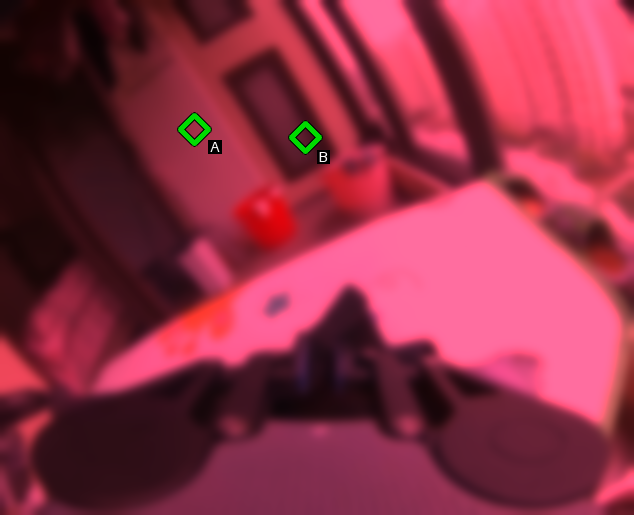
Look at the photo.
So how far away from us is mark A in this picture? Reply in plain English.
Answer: 177 cm, roughly.
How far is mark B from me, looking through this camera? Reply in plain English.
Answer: Roughly 196 cm.
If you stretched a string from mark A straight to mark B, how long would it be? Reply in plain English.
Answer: Looks like 80 cm.
